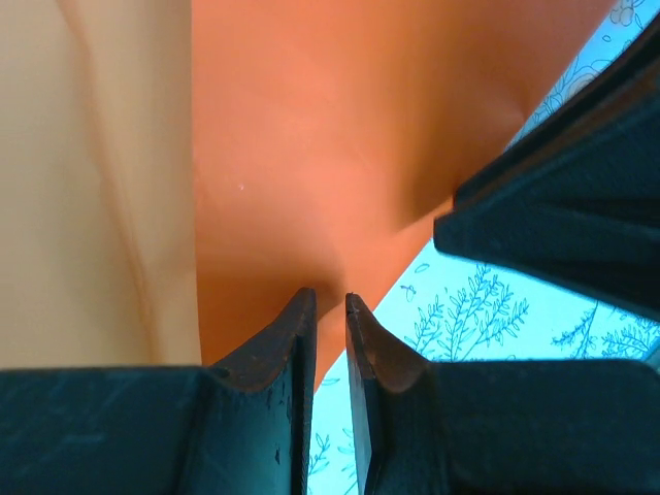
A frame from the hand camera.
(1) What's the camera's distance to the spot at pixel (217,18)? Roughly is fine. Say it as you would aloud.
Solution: Fourteen centimetres.
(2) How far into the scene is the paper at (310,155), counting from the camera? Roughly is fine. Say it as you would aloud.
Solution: Fifteen centimetres.
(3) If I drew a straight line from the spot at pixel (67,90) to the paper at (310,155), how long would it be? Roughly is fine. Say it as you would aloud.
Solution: Eight centimetres.
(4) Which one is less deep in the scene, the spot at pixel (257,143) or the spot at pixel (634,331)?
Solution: The spot at pixel (257,143).
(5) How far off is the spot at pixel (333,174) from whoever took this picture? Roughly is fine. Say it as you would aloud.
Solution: Fifteen centimetres.
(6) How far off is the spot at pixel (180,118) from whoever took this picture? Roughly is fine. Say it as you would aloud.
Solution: Fourteen centimetres.
